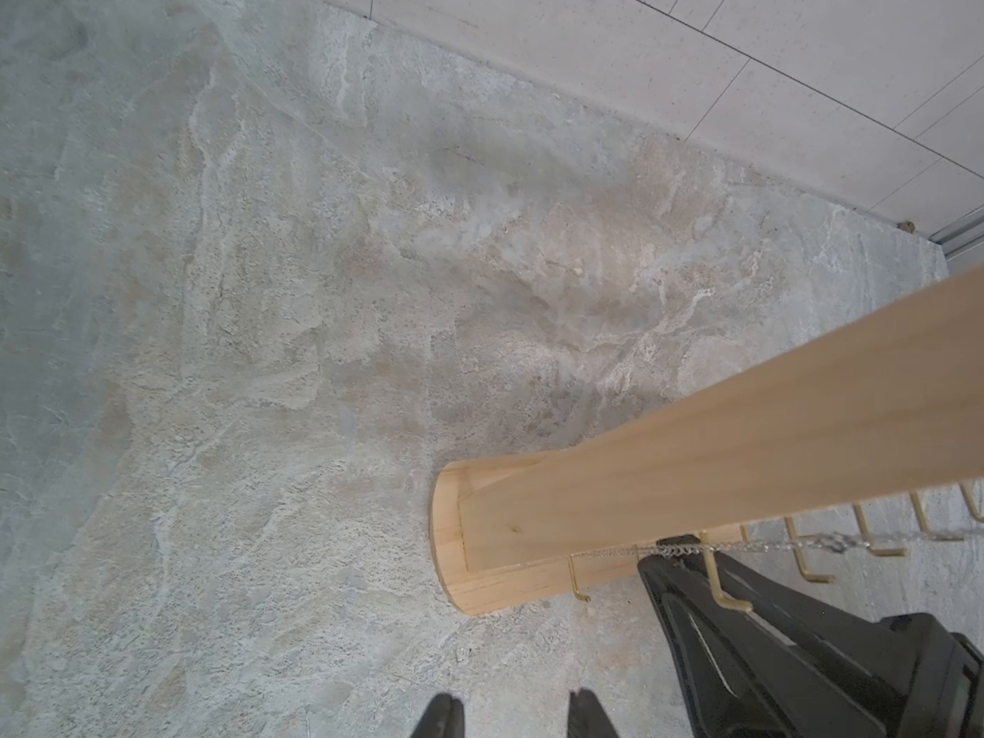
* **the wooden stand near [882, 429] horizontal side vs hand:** right
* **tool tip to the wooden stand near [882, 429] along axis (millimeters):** 7
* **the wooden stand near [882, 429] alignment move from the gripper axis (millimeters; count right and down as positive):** 59, -54
